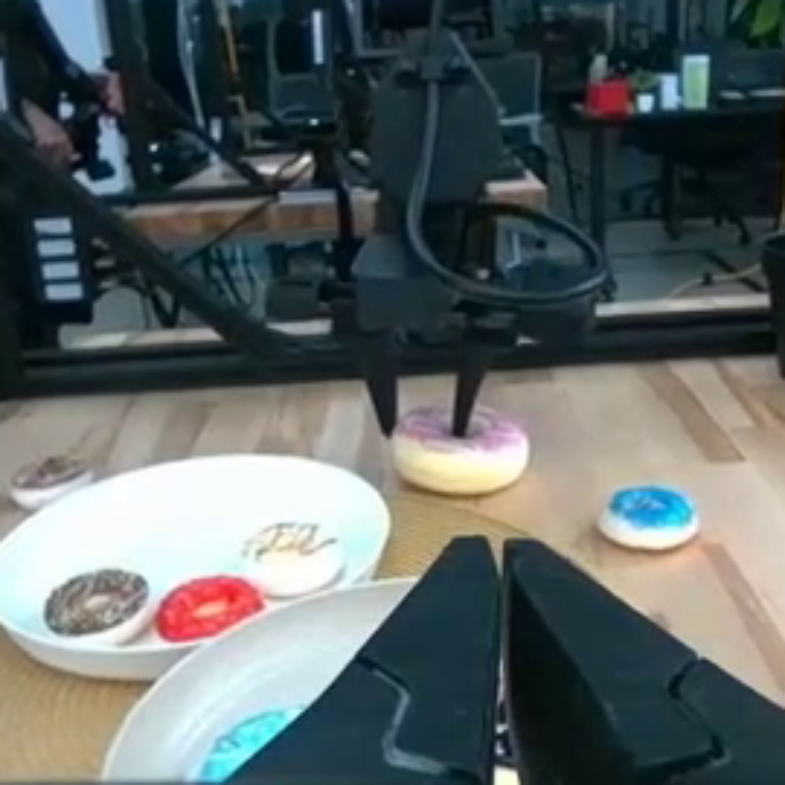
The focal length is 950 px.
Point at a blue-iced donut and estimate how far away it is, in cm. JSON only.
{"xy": [649, 518], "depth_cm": 47.7}
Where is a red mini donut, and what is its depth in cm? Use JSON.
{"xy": [210, 603], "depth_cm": 40.8}
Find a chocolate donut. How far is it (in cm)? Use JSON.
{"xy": [94, 606], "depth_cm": 41.9}
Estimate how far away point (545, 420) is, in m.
0.66
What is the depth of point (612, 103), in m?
4.01
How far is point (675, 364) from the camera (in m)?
0.75
